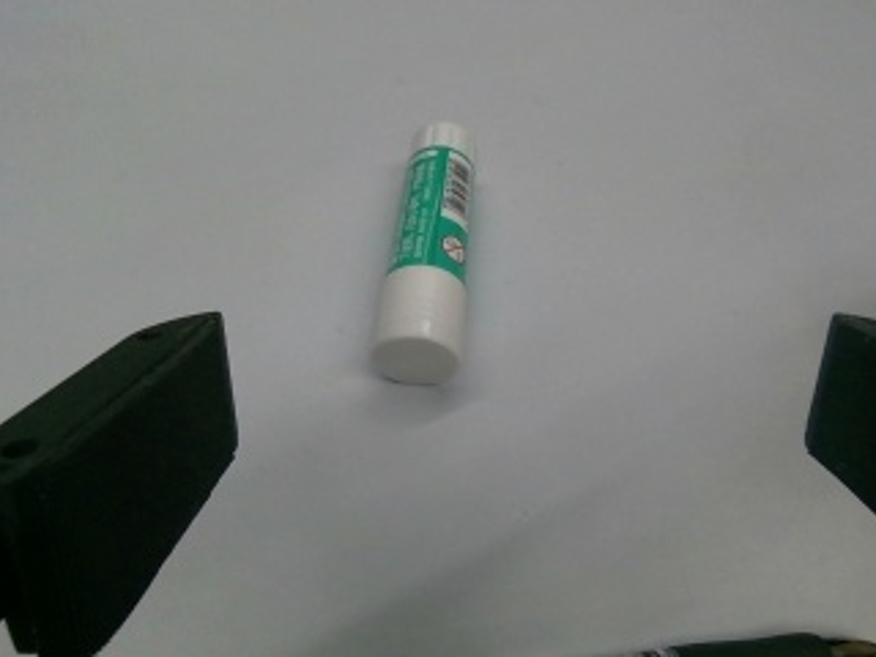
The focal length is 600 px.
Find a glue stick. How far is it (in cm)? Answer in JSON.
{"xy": [420, 335], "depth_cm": 16.2}
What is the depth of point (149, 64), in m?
0.248
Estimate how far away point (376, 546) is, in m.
0.151
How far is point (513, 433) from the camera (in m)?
0.174
